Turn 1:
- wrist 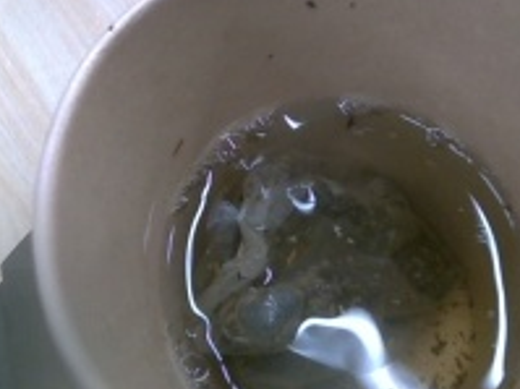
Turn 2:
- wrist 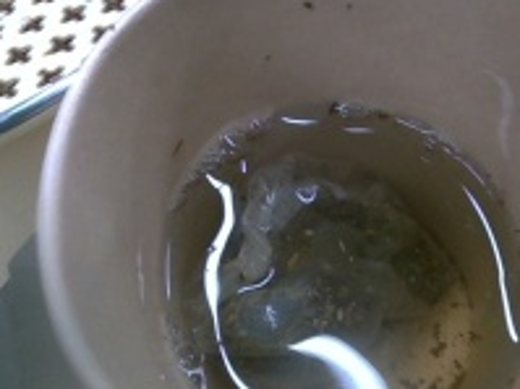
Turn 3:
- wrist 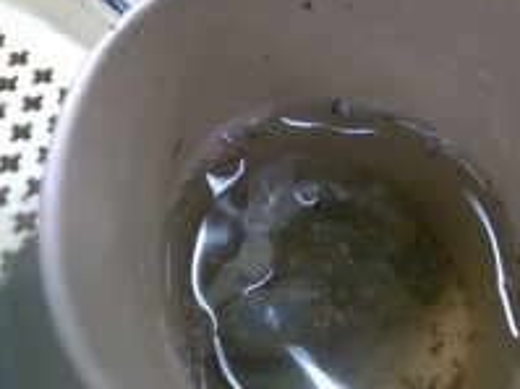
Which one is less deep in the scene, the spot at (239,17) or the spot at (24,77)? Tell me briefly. The spot at (239,17), it seems.
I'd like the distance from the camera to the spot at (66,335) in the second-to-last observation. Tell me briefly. Its depth is about 6.7 cm.
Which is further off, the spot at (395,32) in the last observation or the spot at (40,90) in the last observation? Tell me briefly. The spot at (40,90) in the last observation is the farther one.
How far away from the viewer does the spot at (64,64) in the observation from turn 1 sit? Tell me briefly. The camera is 18.7 cm from the spot at (64,64) in the observation from turn 1.
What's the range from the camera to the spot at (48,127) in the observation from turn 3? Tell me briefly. Somewhere near 17.5 cm.
